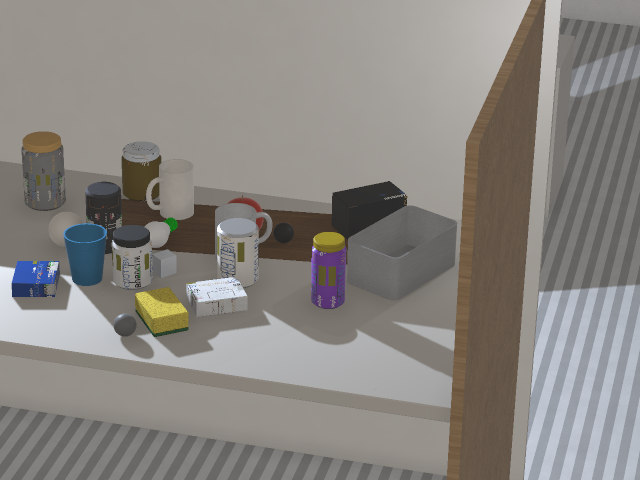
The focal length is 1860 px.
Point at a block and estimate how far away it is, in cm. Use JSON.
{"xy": [164, 263], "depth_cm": 339.4}
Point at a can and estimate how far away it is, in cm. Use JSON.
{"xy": [238, 250], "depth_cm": 333.2}
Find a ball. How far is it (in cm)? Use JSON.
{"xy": [125, 325], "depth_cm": 318.9}
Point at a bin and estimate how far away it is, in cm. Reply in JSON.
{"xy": [396, 242], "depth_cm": 349.5}
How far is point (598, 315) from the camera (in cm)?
490.7
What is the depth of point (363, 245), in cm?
340.7
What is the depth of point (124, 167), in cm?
365.6
